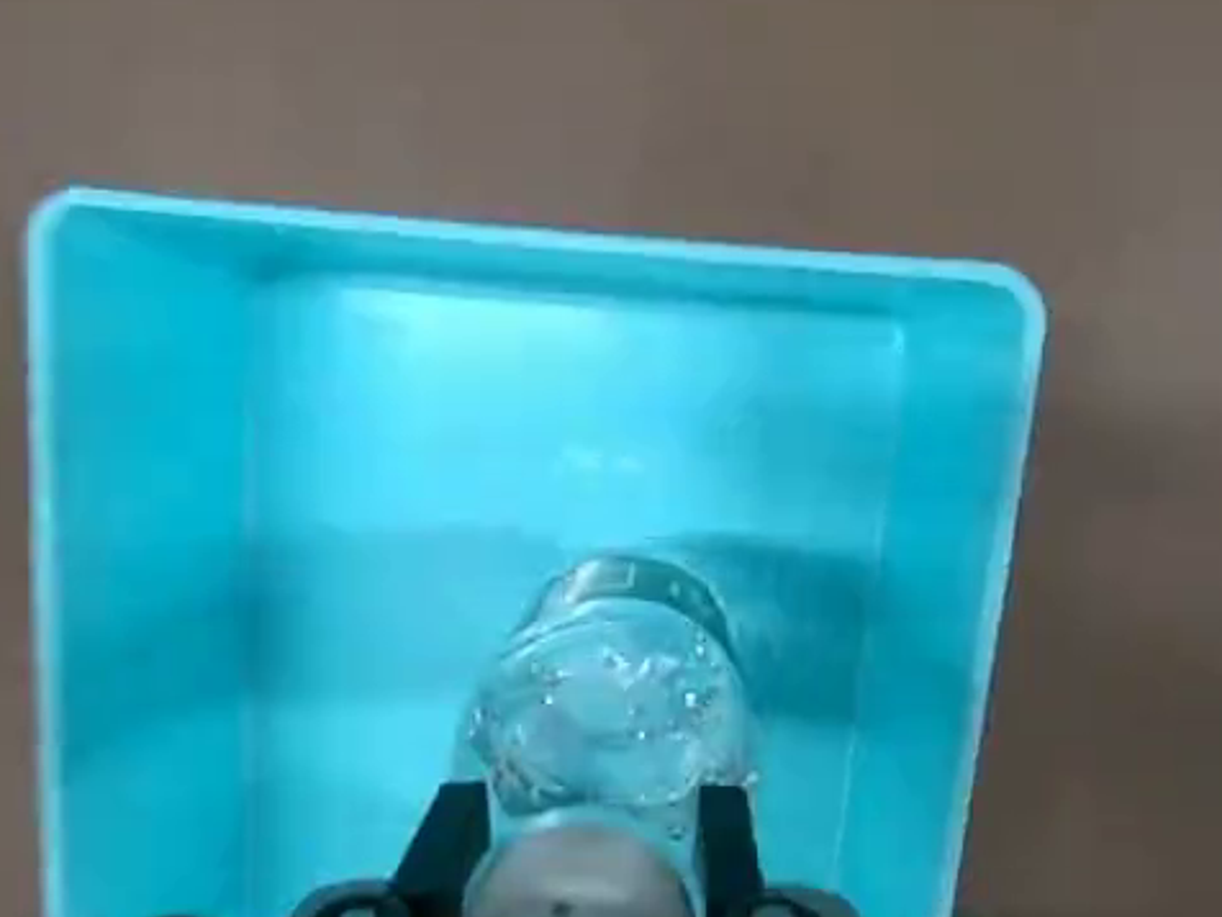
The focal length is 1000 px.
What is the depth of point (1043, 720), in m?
0.355
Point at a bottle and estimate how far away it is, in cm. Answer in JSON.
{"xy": [607, 715], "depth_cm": 17.1}
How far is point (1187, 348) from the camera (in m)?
0.330
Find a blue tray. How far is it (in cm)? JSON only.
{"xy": [327, 435], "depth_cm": 34.7}
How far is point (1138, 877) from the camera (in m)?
0.365
